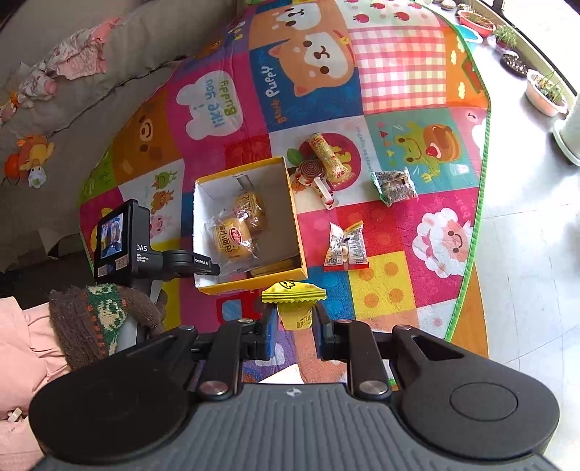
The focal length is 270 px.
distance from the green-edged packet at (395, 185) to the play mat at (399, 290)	17.6 cm
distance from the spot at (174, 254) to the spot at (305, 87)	38.0 cm
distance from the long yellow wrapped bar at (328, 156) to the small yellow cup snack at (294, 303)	38.5 cm
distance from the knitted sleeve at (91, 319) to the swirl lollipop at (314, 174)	40.6 cm
